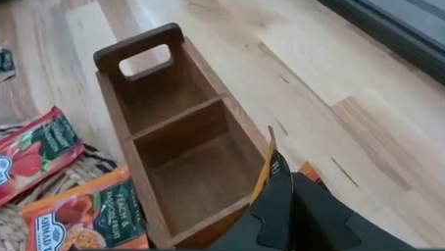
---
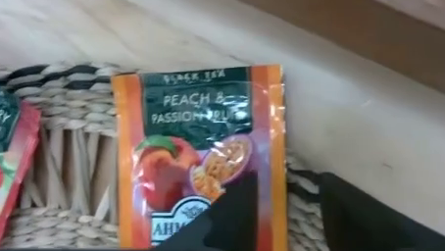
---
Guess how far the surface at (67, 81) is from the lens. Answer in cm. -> 14.4 cm
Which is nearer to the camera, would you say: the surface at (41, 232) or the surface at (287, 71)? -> the surface at (287, 71)
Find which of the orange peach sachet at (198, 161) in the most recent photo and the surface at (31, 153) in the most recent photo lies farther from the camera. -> the surface at (31, 153) in the most recent photo
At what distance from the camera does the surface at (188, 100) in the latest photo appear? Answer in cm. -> 12.2 cm
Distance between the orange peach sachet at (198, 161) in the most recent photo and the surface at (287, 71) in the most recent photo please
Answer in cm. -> 4.9 cm
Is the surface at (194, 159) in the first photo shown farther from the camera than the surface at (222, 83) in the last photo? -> yes
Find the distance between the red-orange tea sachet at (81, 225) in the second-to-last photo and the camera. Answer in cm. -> 21.6 cm
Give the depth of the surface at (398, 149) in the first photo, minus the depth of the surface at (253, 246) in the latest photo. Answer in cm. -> 13.2 cm
